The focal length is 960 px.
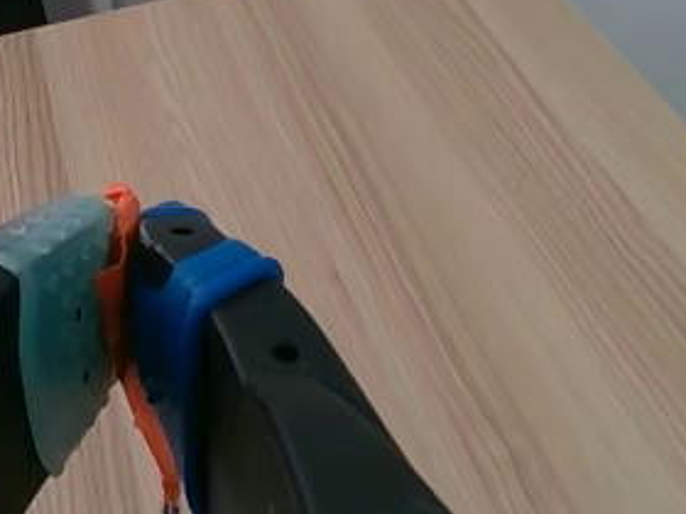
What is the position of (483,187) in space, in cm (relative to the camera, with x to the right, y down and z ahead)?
(8.5, -4.4, 61.2)

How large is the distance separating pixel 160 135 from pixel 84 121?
0.058 m

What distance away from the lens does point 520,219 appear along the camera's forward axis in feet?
1.951

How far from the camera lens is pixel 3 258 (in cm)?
10.0

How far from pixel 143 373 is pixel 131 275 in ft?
0.040

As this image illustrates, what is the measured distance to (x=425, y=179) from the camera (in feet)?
2.025

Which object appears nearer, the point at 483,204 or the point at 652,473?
the point at 652,473

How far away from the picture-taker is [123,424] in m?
0.496

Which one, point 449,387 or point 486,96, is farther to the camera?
point 486,96

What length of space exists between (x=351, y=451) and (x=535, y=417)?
17.43 inches

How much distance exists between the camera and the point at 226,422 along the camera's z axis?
94mm

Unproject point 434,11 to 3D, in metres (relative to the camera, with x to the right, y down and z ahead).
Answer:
(0.068, -0.187, 0.735)

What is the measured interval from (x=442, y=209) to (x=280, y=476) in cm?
53.0

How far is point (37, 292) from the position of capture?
10.2cm

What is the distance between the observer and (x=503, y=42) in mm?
708

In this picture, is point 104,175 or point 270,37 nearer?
point 104,175

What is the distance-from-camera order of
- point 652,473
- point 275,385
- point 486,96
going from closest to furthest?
point 275,385 → point 652,473 → point 486,96

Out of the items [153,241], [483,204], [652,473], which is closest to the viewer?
[153,241]

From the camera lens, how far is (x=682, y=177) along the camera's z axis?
2.031ft

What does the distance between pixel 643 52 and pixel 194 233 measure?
1040mm

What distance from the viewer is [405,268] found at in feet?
1.866

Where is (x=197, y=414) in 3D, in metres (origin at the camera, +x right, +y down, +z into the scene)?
(-0.016, 0.017, 0.104)

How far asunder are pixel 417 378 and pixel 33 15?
981 millimetres
